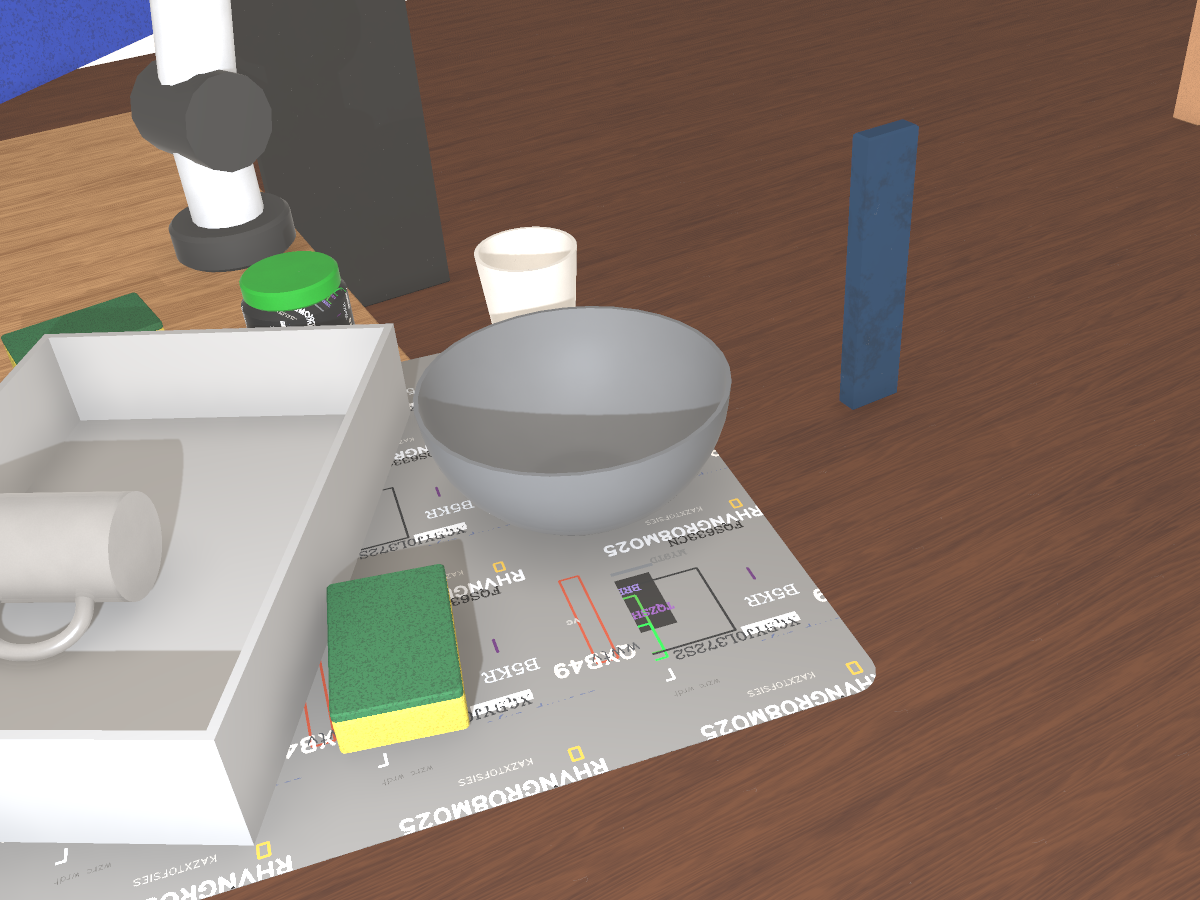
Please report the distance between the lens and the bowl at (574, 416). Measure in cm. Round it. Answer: About 83 cm.
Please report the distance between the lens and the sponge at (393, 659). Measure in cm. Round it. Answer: About 63 cm.
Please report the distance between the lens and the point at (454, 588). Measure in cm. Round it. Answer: About 72 cm.
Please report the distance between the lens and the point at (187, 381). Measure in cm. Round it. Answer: About 87 cm.
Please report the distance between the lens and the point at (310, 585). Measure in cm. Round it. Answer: About 66 cm.
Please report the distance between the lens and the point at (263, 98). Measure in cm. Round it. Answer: About 106 cm.
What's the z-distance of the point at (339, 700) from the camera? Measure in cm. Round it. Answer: About 61 cm.
